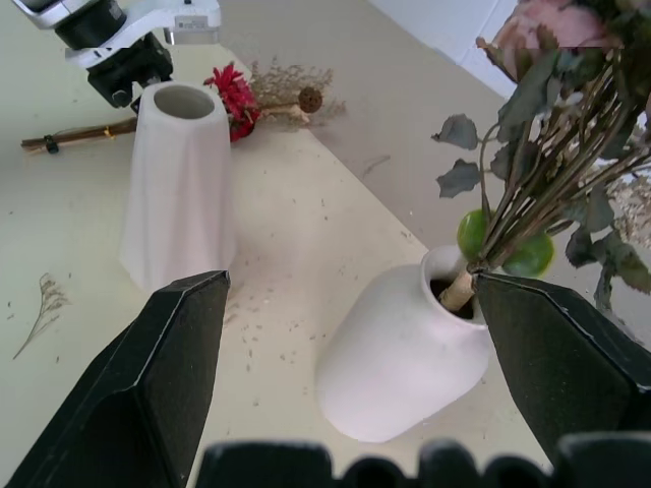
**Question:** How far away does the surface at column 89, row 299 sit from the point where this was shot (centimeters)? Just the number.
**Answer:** 27.9

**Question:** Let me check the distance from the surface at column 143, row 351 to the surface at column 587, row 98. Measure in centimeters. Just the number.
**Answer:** 16.6

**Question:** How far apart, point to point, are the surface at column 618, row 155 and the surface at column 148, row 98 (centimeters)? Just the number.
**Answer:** 20.8

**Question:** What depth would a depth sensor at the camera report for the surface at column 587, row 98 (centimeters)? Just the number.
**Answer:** 14.6

